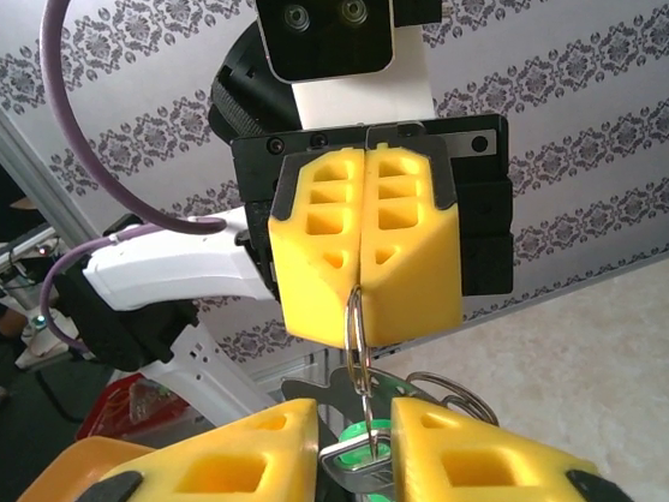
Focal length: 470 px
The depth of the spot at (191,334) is 478 millimeters.
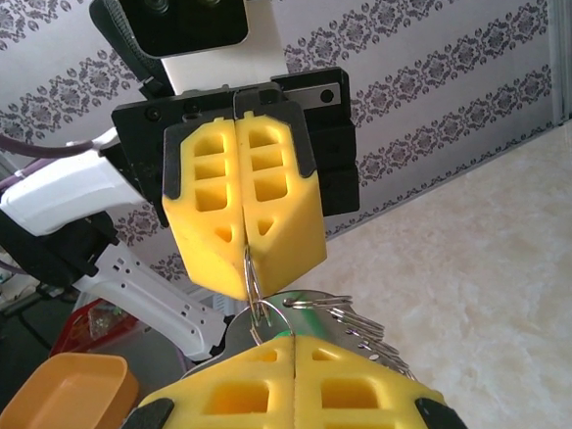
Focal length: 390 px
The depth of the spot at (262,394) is 72 millimeters.
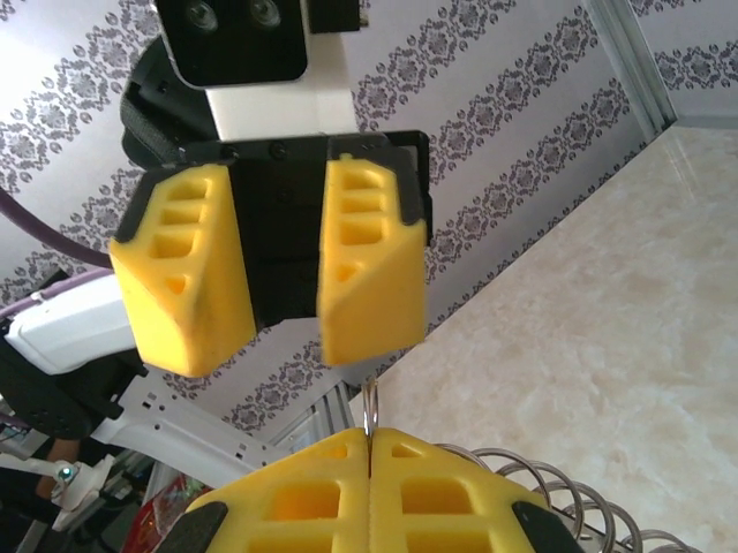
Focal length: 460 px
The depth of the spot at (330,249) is 107 millimeters.
